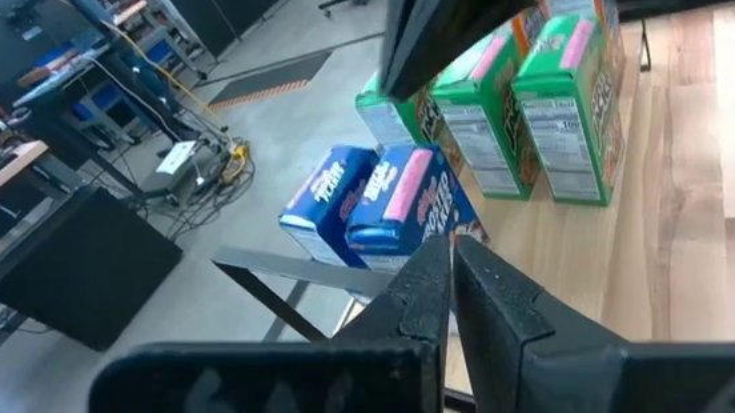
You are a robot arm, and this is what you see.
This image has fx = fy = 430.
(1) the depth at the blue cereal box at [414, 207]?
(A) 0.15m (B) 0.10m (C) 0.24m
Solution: C
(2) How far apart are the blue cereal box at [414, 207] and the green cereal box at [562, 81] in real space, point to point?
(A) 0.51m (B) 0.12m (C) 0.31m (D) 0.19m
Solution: B
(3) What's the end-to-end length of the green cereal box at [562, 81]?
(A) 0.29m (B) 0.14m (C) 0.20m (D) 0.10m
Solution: B
